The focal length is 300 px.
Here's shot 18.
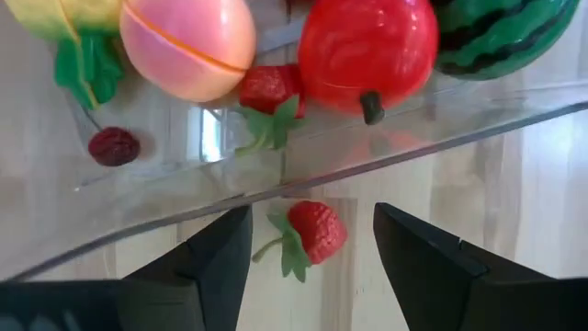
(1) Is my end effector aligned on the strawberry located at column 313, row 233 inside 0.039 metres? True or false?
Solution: True.
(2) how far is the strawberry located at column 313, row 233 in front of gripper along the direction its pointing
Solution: Ignoring sideways offset, the strawberry located at column 313, row 233 is ahead of the fingertips along the approach axis by 0.026 metres.
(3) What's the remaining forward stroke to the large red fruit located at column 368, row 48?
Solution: Along the tool axis, the large red fruit located at column 368, row 48 sits beyond the tool tip by 0.022 metres.
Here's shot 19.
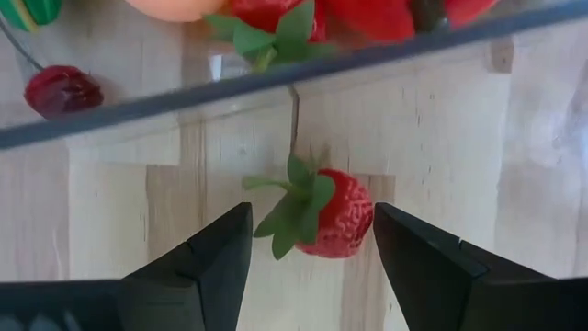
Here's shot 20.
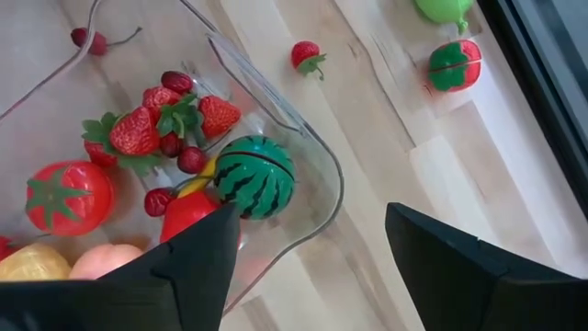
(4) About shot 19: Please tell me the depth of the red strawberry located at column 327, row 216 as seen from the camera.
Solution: The red strawberry located at column 327, row 216 sits 0.099 metres from the camera.
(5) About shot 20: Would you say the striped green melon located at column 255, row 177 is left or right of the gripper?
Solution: Measured against the claw, the striped green melon located at column 255, row 177 lies left.
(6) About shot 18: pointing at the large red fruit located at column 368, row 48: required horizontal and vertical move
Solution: Pointing the fingers straight at the large red fruit located at column 368, row 48 calls for a shift of 0.017 metres right and 0.057 metres up.
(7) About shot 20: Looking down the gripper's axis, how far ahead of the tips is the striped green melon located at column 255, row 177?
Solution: The striped green melon located at column 255, row 177 lies ahead of the gripper tips, along the gripper axis, by 0.091 metres.
